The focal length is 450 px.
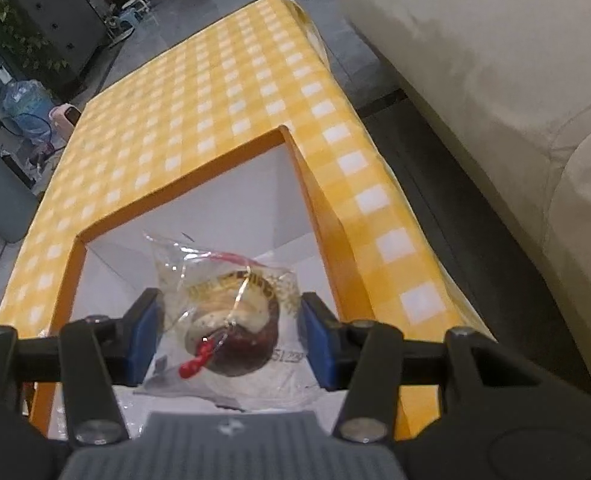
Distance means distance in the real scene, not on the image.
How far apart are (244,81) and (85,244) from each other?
429 mm

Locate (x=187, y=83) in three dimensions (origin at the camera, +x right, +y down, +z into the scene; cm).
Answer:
(-20.2, -29.8, 80.7)

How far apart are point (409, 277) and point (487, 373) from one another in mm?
262

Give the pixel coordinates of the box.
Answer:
(179,197)

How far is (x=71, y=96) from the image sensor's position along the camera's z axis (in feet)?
9.448

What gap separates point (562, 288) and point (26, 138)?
9.532 feet

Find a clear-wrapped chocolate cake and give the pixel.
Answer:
(232,314)

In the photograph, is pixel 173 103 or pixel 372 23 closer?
pixel 173 103

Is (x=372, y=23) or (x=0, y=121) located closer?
(x=372, y=23)

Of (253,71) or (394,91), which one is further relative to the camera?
(394,91)

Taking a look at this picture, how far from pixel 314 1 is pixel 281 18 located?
1408mm

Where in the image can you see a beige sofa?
[510, 31]

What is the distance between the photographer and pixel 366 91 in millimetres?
1309

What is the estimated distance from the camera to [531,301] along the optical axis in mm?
699

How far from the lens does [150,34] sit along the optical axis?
3134 millimetres

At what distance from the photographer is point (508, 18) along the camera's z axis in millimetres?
506

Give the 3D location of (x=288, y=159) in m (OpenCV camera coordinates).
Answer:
(-0.005, -0.062, 0.348)

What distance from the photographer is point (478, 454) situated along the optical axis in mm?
54

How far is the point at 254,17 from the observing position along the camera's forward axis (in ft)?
2.958

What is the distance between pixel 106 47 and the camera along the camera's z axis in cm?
360.0
